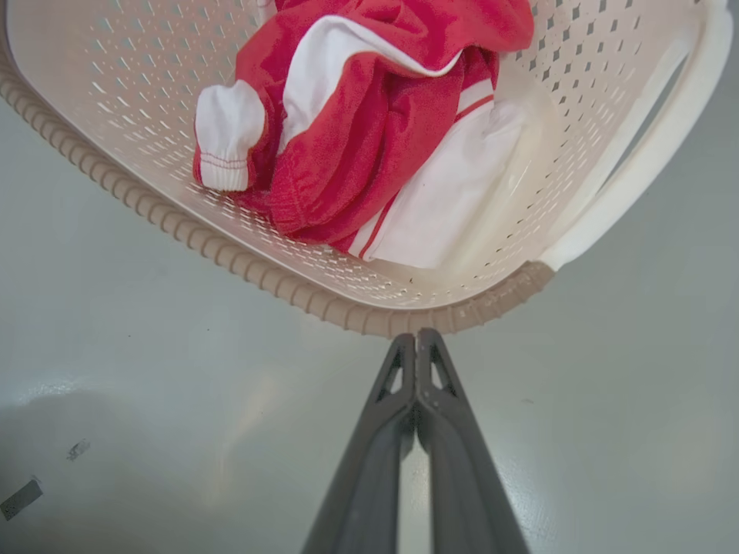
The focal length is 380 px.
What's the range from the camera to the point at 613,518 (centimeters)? The range from the camera to the point at 613,518 is 23.9 cm.
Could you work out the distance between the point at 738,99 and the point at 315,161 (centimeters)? The point at 738,99 and the point at 315,161 sit about 29.9 cm from each other.
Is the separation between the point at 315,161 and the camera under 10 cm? no
